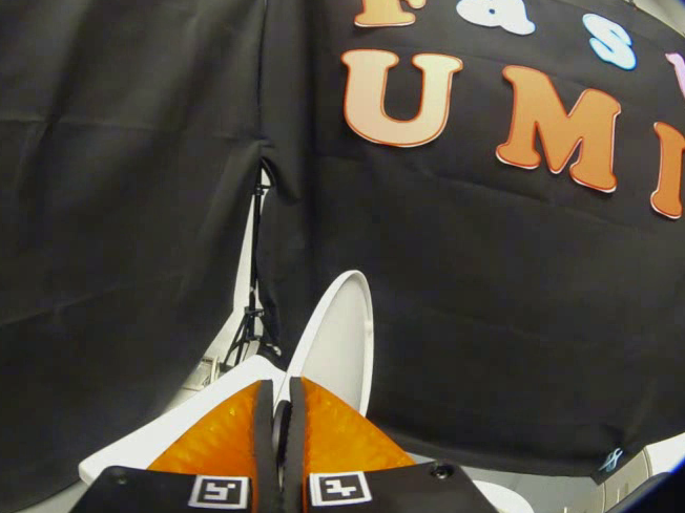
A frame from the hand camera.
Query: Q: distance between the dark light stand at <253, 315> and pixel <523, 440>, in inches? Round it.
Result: 49 inches
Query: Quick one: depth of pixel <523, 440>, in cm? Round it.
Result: 100 centimetres
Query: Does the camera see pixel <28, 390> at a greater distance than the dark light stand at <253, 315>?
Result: no
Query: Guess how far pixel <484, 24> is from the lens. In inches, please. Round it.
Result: 30 inches
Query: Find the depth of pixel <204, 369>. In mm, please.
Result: 1178 millimetres
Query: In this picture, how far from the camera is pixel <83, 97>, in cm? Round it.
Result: 45 centimetres
